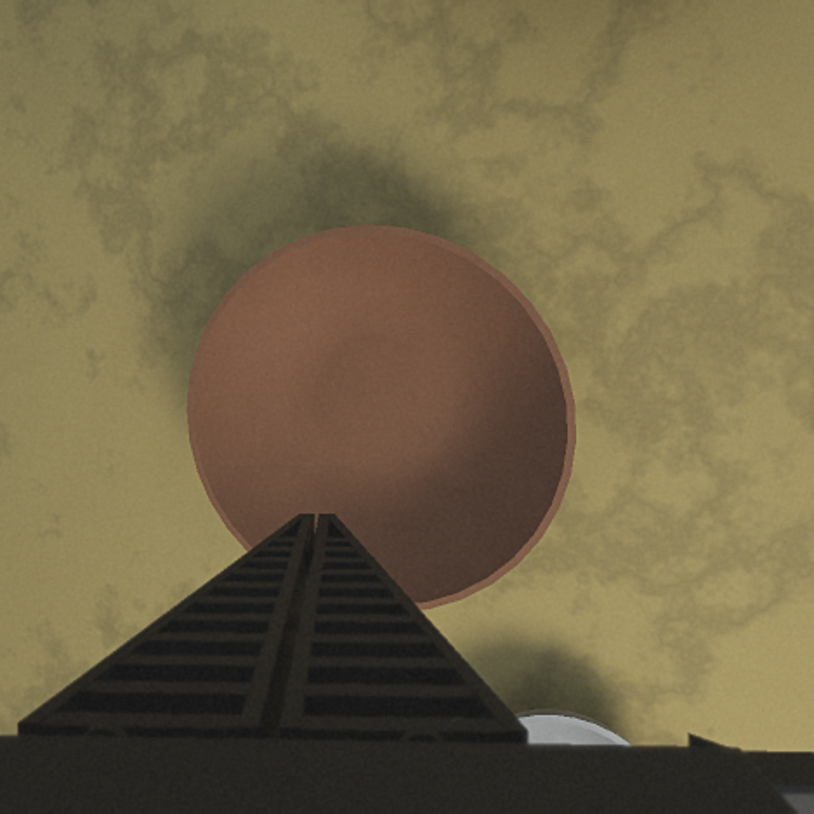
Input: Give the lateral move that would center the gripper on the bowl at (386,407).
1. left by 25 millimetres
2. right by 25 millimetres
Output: 2
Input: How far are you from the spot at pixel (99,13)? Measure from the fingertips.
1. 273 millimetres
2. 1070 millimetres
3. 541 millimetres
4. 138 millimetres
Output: 1
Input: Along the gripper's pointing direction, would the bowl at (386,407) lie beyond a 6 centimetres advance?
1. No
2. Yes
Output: 2
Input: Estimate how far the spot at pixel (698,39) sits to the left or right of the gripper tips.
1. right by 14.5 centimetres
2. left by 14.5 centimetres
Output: 1
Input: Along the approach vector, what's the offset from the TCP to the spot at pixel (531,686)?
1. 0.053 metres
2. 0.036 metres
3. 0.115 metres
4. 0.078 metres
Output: 3
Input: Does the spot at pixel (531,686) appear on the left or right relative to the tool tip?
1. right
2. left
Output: 1
